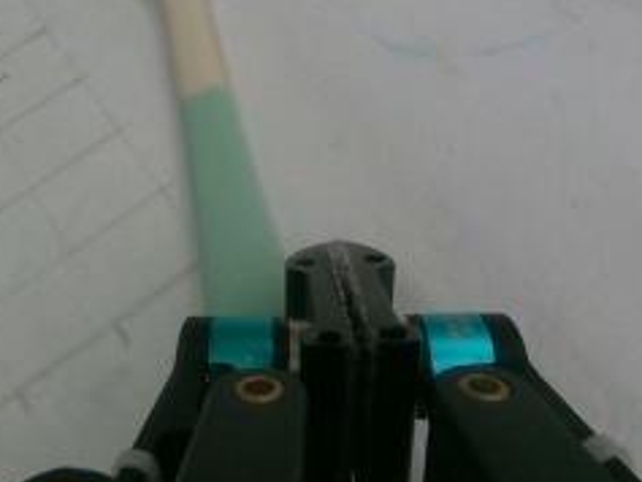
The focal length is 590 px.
camera-nearest of pixel [274, 310] and pixel [25, 117] = pixel [274, 310]
the handle near [228, 220] ↔ pixel [407, 423] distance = 6.3 centimetres
foreground pick, pixel [17, 190] vs pixel [407, 423] = pixel [407, 423]
real distance pixel [25, 117] to pixel [274, 310] = 8.1 centimetres
lens-to-handle near [228, 220] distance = 12.5 centimetres
